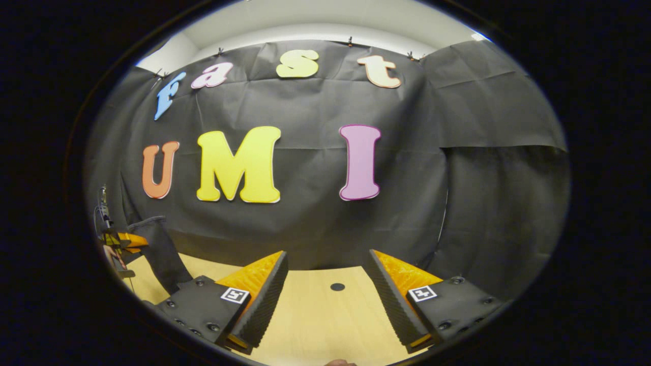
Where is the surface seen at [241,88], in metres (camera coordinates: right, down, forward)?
(-0.373, -0.492, 0.517)

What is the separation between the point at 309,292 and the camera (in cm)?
48.1

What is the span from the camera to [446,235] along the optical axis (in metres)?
0.62

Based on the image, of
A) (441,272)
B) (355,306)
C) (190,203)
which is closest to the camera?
(355,306)

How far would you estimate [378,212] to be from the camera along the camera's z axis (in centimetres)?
64.4

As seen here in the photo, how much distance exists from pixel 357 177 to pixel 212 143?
59.5 centimetres

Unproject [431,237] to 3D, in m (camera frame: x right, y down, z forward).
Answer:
(0.525, 0.288, 0.656)

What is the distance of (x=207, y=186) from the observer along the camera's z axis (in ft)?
1.68

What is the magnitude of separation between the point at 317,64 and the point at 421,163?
0.73 m

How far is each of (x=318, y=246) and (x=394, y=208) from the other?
37.2 cm

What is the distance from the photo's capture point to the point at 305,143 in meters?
0.57

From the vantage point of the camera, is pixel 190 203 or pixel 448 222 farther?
pixel 448 222

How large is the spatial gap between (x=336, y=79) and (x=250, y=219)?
771 mm

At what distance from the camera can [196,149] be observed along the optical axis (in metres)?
0.50

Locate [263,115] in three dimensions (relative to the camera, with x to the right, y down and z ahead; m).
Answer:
(-0.247, -0.319, 0.542)

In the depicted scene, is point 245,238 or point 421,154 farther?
point 421,154

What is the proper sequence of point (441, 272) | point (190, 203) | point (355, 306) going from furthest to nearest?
point (441, 272), point (190, 203), point (355, 306)

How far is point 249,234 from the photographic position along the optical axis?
55.0cm

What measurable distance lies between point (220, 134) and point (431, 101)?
1.01m

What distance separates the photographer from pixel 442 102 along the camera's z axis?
22.06 inches

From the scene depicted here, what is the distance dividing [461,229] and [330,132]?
0.78m

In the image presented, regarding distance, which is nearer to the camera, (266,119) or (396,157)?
(266,119)

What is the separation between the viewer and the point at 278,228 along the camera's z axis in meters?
0.56
